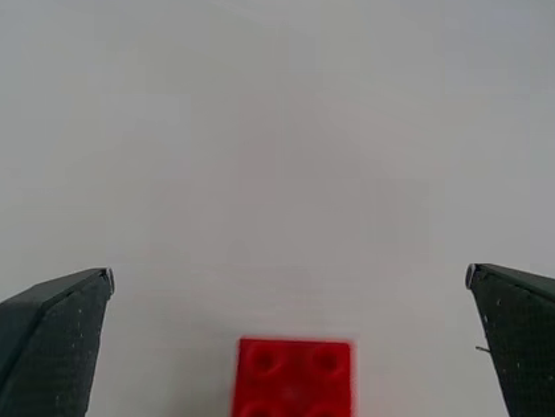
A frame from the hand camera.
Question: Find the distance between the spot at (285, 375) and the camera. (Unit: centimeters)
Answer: 13.0

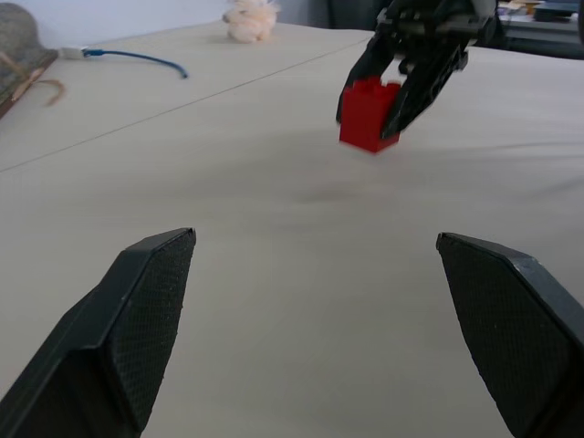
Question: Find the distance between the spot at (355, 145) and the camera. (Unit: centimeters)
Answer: 26.2

